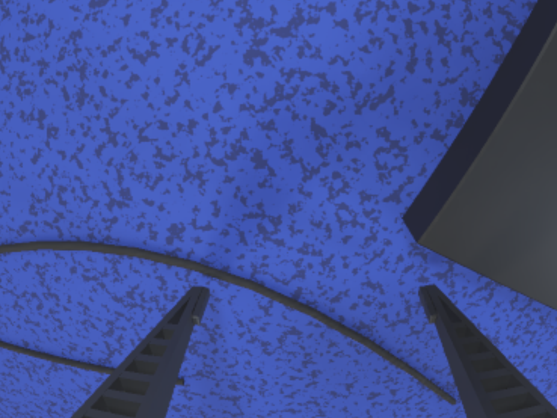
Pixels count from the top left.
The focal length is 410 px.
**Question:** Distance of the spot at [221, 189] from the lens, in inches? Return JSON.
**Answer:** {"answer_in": 5.4}

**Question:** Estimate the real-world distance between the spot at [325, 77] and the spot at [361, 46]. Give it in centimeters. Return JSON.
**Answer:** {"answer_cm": 1.5}

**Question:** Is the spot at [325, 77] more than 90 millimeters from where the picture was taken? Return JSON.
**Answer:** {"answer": true}

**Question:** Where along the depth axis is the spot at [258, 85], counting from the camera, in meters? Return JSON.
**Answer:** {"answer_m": 0.123}

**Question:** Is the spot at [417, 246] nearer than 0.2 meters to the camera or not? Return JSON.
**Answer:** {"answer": true}

